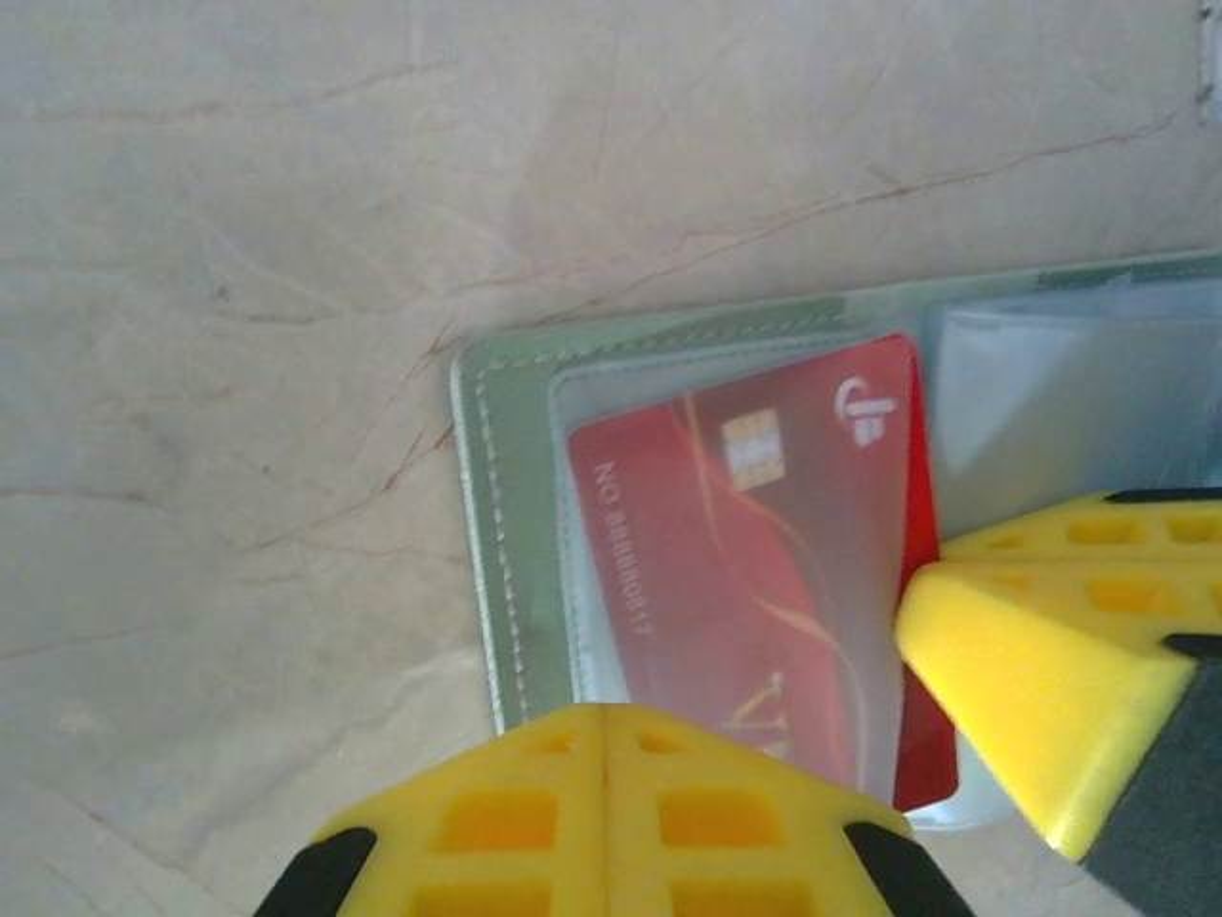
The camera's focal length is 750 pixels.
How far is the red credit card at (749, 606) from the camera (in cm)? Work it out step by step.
Actual size ≈ 5.0 cm
Edges: (615, 638), (909, 570)
Size in the image = √((909 − 615)² + (638 − 570)²) = 302 px
Depth = focal length × actual size ÷ size in the image = 750 × 5.0 ÷ 302 = 12.4 cm
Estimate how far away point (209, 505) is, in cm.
9.1
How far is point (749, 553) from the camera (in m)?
0.12
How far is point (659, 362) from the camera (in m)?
0.11
